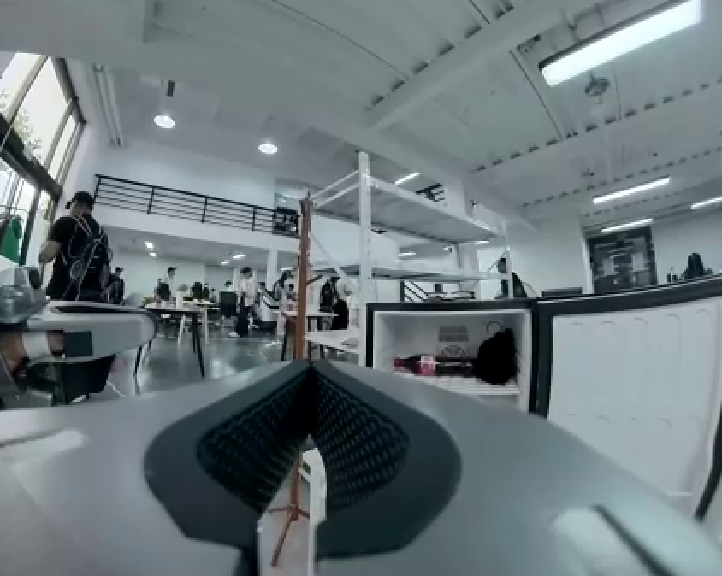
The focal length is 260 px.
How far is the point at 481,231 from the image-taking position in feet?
7.57

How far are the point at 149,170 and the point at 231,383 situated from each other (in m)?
7.38

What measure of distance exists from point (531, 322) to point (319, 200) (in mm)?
1390

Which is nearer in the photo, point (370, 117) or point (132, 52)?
point (132, 52)

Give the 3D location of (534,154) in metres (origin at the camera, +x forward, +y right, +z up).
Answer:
(2.636, 2.182, 1.493)

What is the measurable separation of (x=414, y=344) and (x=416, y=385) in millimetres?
802

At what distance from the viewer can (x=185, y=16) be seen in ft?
2.58

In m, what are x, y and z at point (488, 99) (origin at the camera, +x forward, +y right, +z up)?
(1.842, 1.214, 1.595)

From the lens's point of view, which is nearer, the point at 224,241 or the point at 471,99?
the point at 471,99

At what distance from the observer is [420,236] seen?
2.56 metres

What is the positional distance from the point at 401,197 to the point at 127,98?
18.556 feet

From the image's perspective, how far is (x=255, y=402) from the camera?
0.07 m

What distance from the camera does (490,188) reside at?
143.34 inches

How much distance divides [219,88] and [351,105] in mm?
1123

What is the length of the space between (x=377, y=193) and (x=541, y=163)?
284.9 centimetres

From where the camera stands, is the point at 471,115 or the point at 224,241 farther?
the point at 224,241

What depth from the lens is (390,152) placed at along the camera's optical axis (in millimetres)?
2331

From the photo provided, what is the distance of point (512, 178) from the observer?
3.32 meters

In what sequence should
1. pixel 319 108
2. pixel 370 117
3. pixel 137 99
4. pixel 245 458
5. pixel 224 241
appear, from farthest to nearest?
pixel 224 241
pixel 137 99
pixel 370 117
pixel 319 108
pixel 245 458

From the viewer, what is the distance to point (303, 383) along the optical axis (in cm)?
10.1

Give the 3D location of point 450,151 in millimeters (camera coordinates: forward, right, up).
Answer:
(2744, 1118, 1566)

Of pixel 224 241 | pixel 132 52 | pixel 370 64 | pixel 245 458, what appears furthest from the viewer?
pixel 224 241

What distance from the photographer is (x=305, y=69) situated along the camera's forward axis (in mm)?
1443
